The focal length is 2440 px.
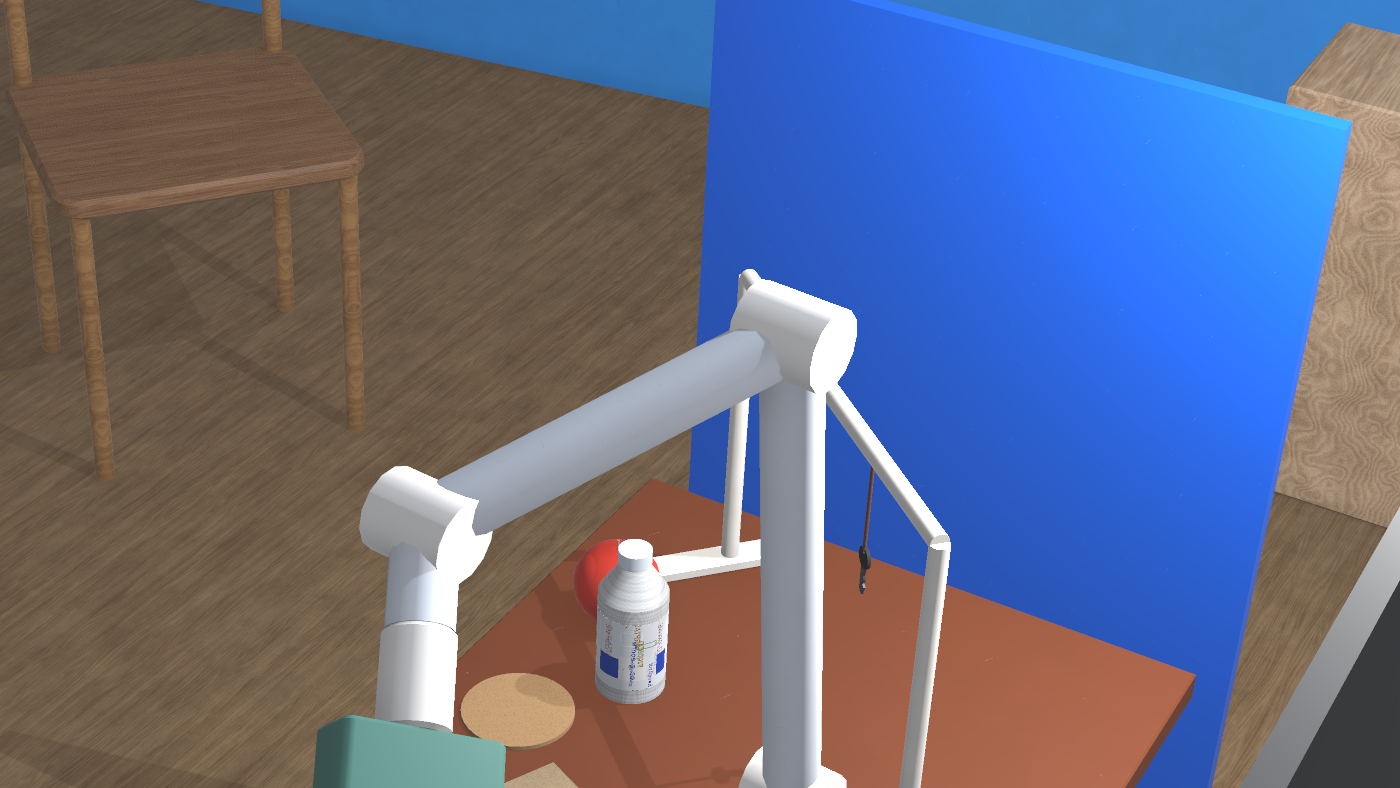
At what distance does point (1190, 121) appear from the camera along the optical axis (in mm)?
2096

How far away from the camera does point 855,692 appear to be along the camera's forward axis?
7.170 ft

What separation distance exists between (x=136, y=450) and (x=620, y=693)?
167.1 centimetres

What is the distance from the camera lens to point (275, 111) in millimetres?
3569

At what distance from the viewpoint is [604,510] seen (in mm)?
3552

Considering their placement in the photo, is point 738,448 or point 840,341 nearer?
point 840,341

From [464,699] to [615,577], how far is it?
0.581ft

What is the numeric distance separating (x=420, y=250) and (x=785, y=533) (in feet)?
8.547

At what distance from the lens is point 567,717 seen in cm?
213.1

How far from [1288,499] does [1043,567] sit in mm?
1382

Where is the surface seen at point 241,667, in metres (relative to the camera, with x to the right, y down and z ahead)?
(-0.604, 0.360, 3.211)

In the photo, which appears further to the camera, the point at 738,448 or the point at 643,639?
the point at 738,448

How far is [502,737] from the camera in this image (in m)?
2.105

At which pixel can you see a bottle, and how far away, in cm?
(632, 627), 211.1 cm

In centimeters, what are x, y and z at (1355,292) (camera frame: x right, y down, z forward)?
(92.9, -14.4, 345.6)

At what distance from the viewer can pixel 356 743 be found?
144.1 cm

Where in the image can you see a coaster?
(518, 710)

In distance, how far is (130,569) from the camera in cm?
337.9

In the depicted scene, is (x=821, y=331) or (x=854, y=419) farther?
(x=854, y=419)
